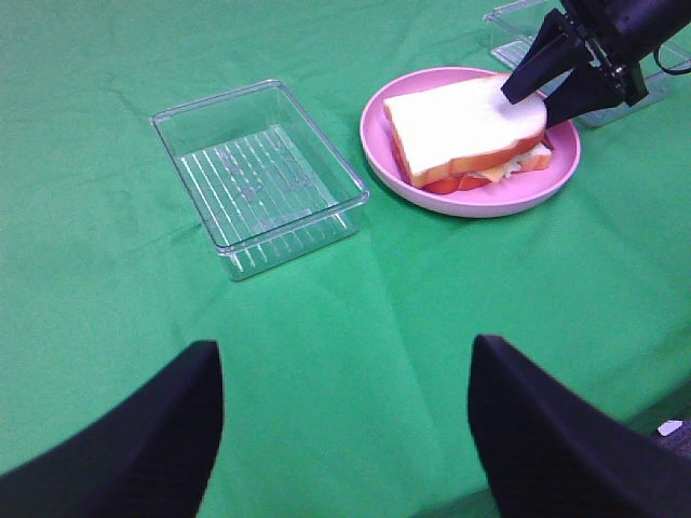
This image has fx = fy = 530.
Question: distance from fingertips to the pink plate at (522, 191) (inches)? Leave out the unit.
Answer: 16.6

